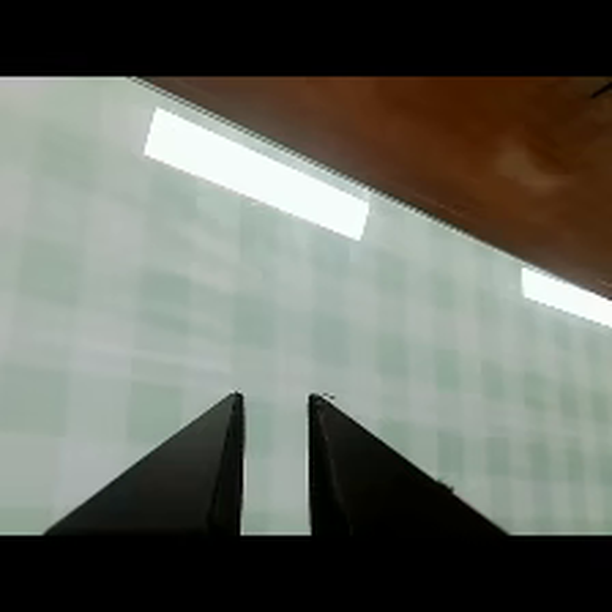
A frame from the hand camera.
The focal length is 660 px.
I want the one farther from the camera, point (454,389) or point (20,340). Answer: Point (454,389).
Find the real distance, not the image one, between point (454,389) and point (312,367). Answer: 0.182 meters.
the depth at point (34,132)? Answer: 0.405 meters.
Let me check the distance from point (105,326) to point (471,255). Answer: 0.426 meters.
